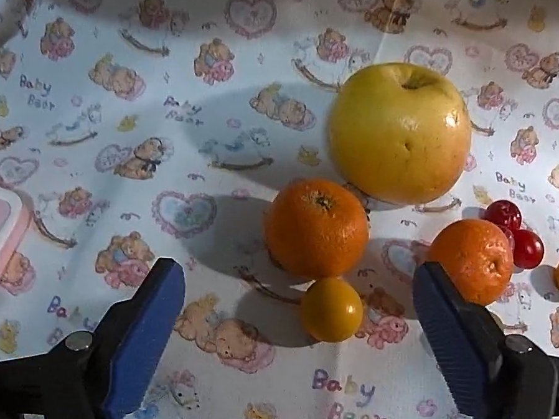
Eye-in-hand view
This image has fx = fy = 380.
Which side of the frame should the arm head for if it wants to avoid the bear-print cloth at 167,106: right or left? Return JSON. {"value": "right"}
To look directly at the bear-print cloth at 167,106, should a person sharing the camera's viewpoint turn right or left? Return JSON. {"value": "left"}
